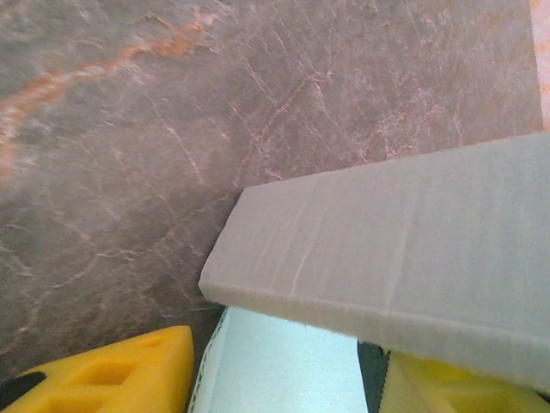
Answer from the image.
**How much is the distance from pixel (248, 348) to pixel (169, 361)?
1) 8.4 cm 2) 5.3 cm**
2

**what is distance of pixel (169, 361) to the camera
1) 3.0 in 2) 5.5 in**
1

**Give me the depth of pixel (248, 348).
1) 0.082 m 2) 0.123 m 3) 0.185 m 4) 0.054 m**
2

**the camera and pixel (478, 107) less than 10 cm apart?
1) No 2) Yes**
1

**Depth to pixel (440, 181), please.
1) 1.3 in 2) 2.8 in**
2

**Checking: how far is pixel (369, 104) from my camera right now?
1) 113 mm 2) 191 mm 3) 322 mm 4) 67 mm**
2

